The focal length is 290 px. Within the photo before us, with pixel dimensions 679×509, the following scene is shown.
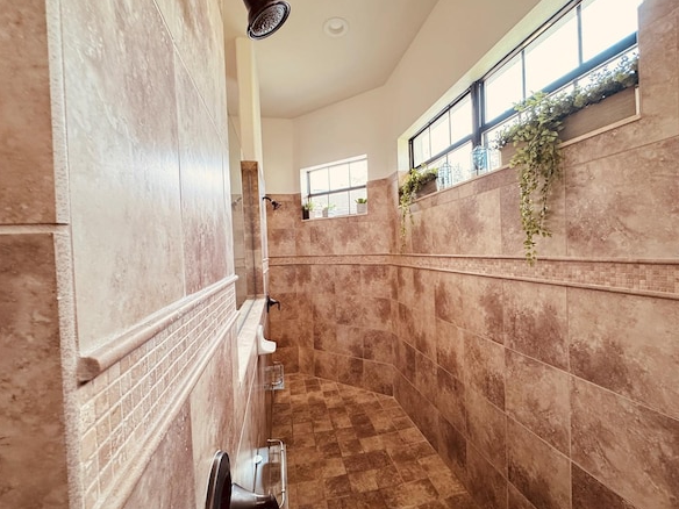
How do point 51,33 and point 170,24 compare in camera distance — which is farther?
point 170,24

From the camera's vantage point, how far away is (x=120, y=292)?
31 centimetres

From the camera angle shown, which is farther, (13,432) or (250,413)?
(250,413)

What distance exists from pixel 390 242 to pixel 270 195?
1592 millimetres

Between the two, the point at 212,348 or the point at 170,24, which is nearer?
the point at 170,24

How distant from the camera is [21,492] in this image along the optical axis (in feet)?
0.71

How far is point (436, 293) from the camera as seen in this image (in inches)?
84.6

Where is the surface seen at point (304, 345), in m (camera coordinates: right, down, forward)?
(-0.43, 1.11, 3.52)

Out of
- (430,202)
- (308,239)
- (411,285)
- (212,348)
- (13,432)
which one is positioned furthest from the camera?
(308,239)

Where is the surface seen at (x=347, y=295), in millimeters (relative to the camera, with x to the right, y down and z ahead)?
(90, 468, 3266)

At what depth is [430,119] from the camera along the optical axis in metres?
2.39

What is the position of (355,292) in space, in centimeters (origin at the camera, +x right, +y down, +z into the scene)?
(18, 42, 322)

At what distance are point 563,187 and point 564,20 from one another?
83 centimetres

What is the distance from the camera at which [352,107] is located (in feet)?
10.4

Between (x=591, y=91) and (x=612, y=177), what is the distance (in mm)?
345

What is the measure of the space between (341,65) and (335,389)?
3.24 meters

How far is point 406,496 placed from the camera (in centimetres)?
180

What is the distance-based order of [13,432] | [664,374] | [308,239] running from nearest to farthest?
[13,432] → [664,374] → [308,239]

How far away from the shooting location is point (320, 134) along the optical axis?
11.1 ft

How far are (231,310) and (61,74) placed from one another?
2.81 feet

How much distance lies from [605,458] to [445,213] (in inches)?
56.3

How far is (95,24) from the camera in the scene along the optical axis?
0.29 metres

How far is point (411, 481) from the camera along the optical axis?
6.25 ft
